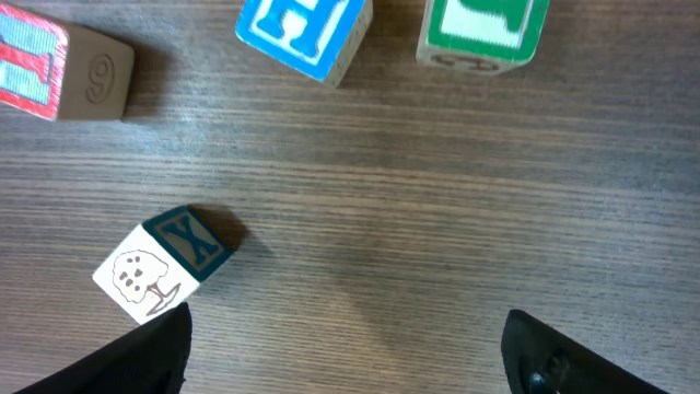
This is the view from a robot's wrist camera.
Gripper pointing at the green-faced cube at <479, 33> with under 3.4 centimetres of offset from its axis?
No.
By how much should the gripper move forward to bring its tips level with the green-faced cube at <479, 33>, in centimetres? Roughly is fine. Don't use digits.
Four centimetres.
